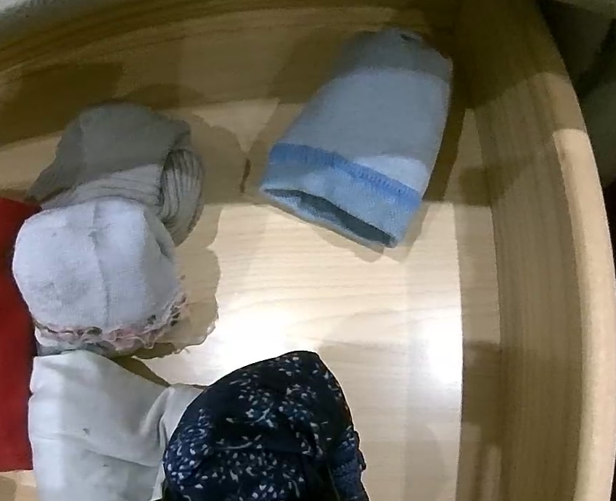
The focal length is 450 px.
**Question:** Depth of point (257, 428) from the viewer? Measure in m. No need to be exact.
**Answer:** 0.09 meters

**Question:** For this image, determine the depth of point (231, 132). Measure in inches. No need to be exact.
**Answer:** 9 inches

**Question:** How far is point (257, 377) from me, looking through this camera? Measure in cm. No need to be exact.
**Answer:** 11 centimeters

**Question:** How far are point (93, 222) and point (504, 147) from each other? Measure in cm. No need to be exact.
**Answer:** 17 centimeters

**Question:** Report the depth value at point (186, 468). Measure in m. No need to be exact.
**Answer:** 0.09 meters

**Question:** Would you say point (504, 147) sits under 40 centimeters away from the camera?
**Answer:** yes

